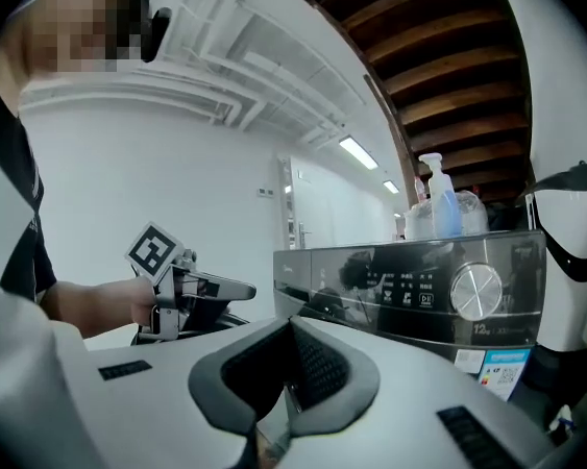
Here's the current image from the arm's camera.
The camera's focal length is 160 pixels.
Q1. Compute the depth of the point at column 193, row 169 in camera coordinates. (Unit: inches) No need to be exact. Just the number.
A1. 48

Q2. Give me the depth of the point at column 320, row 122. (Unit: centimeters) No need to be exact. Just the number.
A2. 176

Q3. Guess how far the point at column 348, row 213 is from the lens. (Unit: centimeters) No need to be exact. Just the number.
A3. 277

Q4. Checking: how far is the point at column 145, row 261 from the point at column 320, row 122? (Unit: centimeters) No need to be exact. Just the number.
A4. 223

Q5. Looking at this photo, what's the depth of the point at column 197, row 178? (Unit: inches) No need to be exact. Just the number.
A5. 49

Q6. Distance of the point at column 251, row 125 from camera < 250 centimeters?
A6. Yes.

